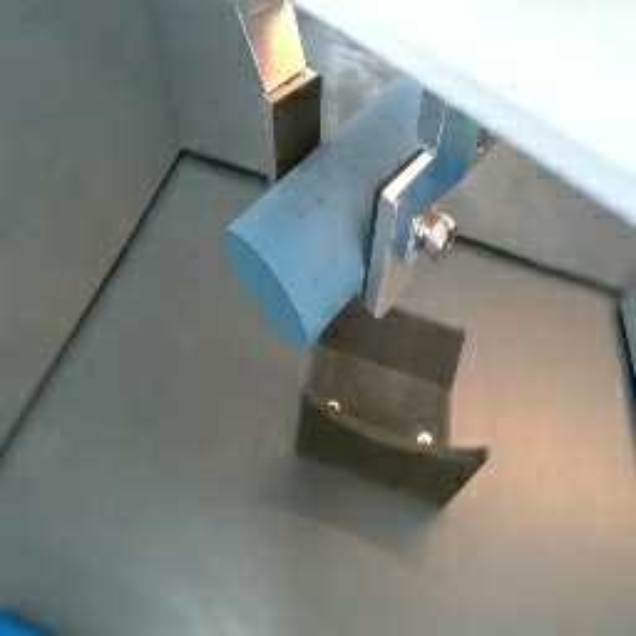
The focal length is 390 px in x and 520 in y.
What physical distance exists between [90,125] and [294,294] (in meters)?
0.34

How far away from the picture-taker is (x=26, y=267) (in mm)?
311

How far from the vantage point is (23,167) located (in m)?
0.32

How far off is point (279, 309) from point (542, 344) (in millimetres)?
336

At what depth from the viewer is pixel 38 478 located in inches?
11.17

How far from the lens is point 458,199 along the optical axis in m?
0.42

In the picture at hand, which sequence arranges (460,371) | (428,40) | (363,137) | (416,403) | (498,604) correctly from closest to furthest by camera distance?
1. (428,40)
2. (363,137)
3. (498,604)
4. (416,403)
5. (460,371)

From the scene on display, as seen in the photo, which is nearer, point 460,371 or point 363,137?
point 363,137

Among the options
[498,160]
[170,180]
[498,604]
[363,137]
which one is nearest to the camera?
[363,137]

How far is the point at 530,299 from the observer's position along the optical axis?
0.40 metres

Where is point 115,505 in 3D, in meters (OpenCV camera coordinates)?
(-0.141, 0.101, 0.280)

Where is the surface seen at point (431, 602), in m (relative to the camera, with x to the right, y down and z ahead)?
(0.084, 0.147, 0.268)

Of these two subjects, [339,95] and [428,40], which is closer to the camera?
[428,40]

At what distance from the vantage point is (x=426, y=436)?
31.0cm

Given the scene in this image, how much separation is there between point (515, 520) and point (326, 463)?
5.88 inches

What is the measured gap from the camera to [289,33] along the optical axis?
138 mm

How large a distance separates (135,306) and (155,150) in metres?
0.14

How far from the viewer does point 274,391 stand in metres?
0.33

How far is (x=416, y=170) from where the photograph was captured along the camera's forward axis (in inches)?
4.68

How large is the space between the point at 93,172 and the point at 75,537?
0.24 meters

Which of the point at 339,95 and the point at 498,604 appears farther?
the point at 339,95

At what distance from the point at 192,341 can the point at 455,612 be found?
0.26m

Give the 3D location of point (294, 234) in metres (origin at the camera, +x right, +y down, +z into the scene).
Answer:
(-0.005, -0.022, 0.132)
